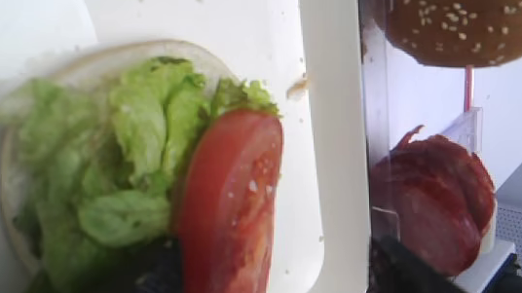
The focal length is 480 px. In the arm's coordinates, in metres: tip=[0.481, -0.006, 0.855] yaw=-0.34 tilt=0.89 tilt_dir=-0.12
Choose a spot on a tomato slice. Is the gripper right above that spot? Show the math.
Tomato slice: at (225, 225)
Spot straight below the gripper: (222, 250)
Error right in the picture ≈ 0.002 m
Error up in the picture ≈ 0.006 m
Picture right, in the arm's axes = (cos(yaw), sin(yaw)) = (cos(-0.34), sin(-0.34)) = (0.943, -0.333)
Picture up, in the arm's axes = (-sin(yaw), cos(yaw)) = (0.333, 0.943)
Move = error right × picture right + error up × picture up = 0.002 × (0.943, -0.333) + 0.006 × (0.333, 0.943) = (0.004, 0.005) m
Target = tip + move = (0.481, -0.006) + (0.004, 0.005) = (0.485, -0.001) m
Distance to move = √(0.004² + 0.005²) = 0.006 m
Lined up (within 0.02 m)? 0.006 < 0.02, so yes
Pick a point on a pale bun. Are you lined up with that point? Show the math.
Pale bun: at (101, 65)
Spot straight below the gripper: (222, 250)
Error right in the picture ≈ -0.014 m
Error up in the picture ≈ 0.050 m
Picture right, in the arm's axes = (cos(yaw), sin(yaw)) = (cos(-0.34), sin(-0.34)) = (0.943, -0.333)
Picture up, in the arm's axes = (-sin(yaw), cos(yaw)) = (0.333, 0.943)
Move = error right × picture right + error up × picture up = -0.014 × (0.943, -0.333) + 0.050 × (0.333, 0.943) = (0.003, 0.052) m
Target = tip + move = (0.481, -0.006) + (0.003, 0.052) = (0.484, 0.046) m
Distance to move = √(0.003² + 0.052²) = 0.052 m
Lined up (within 0.02 m)? 0.052 ≥ 0.02, so no
